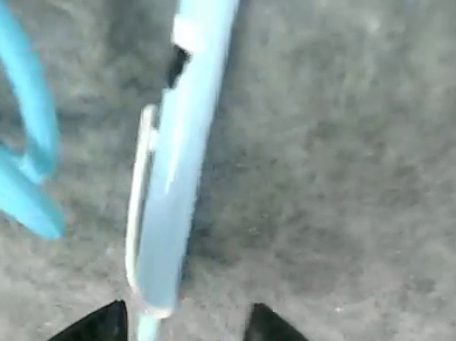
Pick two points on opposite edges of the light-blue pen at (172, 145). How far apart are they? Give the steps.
Physical span ≈ 1.5 cm
Opposite edges: (138, 138), (204, 152)
Apparent span = sqrt((204 - 138)^2 + (152 - 138)^2) = 67 px
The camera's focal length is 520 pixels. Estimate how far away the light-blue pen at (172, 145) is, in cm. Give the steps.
Distance = focal length * physical span / apparent span = 520 * 1.5 / 67 = 11.6 cm
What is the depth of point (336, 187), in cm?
12.2
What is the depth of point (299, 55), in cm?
10.9
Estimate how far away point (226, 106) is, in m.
0.11
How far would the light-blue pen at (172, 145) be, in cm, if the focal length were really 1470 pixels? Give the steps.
Distance = focal length * physical span / apparent span = 1470 * 1.5 / 67 = 32.9 cm
